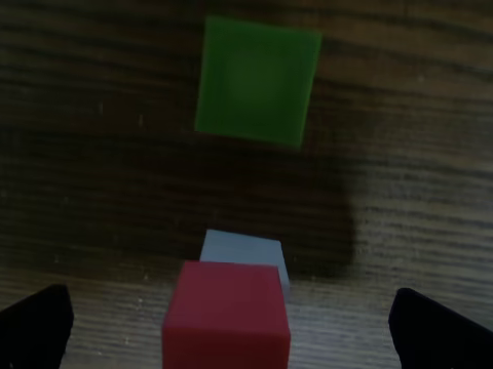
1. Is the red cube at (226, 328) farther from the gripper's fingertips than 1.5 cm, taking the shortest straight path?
Yes.
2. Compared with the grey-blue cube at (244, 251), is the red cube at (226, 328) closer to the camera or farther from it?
Closer.
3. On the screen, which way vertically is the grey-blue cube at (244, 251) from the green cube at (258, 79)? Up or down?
Down.
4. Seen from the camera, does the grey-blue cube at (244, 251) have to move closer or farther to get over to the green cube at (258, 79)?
Closer.
